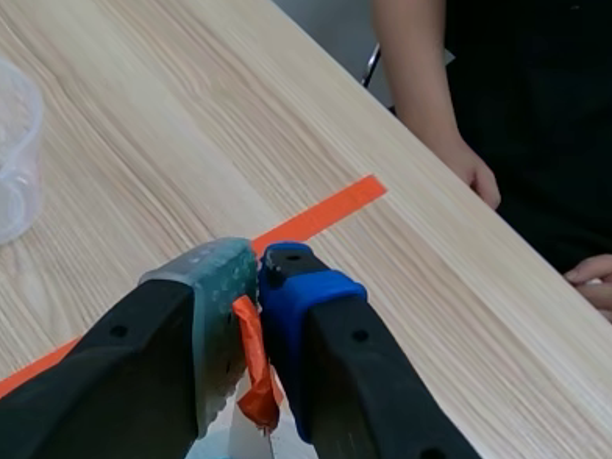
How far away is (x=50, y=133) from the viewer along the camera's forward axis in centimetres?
43.9

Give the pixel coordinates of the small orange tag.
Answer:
(256, 370)

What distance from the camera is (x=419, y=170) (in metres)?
0.493

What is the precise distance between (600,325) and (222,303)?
1.337ft

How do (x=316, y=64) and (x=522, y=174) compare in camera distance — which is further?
(x=522, y=174)

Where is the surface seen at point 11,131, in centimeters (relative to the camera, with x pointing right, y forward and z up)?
(-18.6, 39.0, 6.2)

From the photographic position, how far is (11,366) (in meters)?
0.342

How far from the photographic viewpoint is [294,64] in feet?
1.750

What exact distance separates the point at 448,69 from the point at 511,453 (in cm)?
46.2

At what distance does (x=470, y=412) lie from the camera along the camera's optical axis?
0.383m

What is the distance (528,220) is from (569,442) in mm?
297

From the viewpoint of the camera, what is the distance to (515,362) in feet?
1.344

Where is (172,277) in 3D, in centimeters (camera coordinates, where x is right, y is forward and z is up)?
(-2.3, 10.5, -0.8)

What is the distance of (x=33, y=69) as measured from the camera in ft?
1.539

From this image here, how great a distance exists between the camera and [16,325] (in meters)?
0.355

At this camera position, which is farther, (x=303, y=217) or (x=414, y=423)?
(x=303, y=217)

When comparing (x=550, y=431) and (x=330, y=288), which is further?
(x=550, y=431)

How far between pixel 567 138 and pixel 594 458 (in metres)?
0.329
